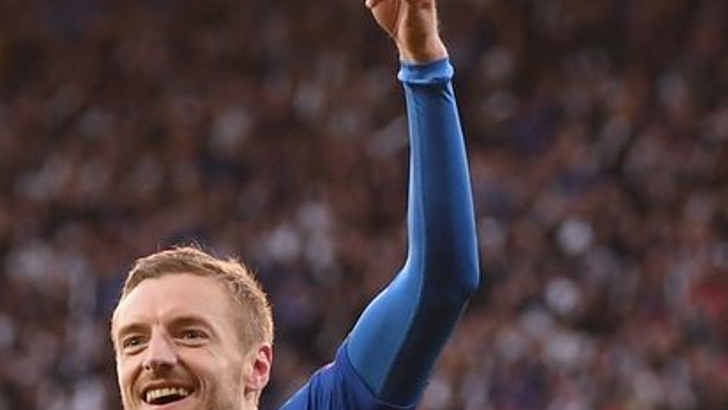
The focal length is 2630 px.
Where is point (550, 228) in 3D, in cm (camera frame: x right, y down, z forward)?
(137, 18, 1938)

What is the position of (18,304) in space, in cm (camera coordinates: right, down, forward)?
(-283, 82, 2149)

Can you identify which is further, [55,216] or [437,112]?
[55,216]

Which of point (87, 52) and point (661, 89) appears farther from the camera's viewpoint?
point (87, 52)

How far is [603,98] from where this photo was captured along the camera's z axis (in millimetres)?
21442

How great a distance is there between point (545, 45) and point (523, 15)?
1.85ft

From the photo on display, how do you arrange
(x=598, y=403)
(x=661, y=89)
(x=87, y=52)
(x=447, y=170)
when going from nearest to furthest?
(x=447, y=170) < (x=598, y=403) < (x=661, y=89) < (x=87, y=52)

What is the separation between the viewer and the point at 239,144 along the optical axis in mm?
22826

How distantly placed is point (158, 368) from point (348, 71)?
65.2 ft

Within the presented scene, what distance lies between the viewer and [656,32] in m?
22.1

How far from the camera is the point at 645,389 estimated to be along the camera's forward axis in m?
17.1

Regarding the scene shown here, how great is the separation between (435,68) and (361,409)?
45cm

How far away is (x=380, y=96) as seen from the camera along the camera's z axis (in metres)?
22.7

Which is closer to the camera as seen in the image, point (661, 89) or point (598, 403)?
point (598, 403)

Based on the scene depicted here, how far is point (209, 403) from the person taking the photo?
3527mm

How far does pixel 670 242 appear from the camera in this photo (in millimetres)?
18661

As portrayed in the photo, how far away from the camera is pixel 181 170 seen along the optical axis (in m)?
22.6

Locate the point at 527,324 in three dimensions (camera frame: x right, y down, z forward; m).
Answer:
(1.13, 0.83, 18.24)

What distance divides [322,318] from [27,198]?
4.40m

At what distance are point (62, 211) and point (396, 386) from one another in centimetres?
1964

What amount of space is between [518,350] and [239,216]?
439 centimetres

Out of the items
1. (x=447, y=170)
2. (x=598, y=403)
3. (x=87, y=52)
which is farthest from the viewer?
(x=87, y=52)

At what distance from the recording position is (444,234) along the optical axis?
3.33 metres
